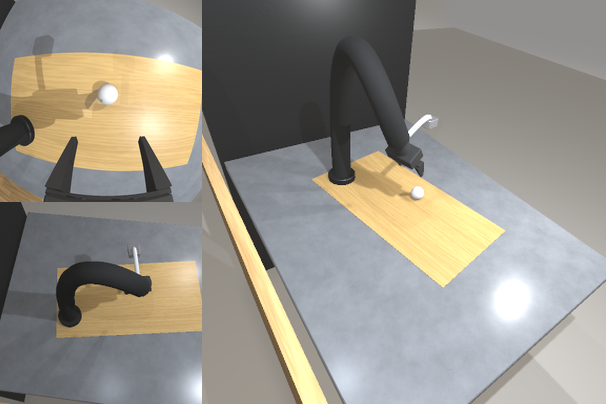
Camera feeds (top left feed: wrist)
Estimate the distance between the camera and the ball @ x=107, y=94. Answer: 210 millimetres.
Looking at this photo, what's the depth of the spot at pixel x=104, y=121? Answer: 257 millimetres.
Please estimate how far the ball @ x=107, y=94 lies from the spot at pixel x=59, y=119. Answer: 140 millimetres.
I'm checking: the spot at pixel x=99, y=11 further than 500 millimetres from the camera? Answer: No.
Compute the norm of the vector from the spot at pixel x=158, y=144 to the spot at pixel x=181, y=8. Answer: 1542 millimetres.
Estimate the distance that separates the spot at pixel x=130, y=67 and the spot at pixel x=99, y=11. Answer: 182 millimetres.
What depth would a depth sensor at the camera report for the spot at pixel x=181, y=8? Answer: 773 millimetres.
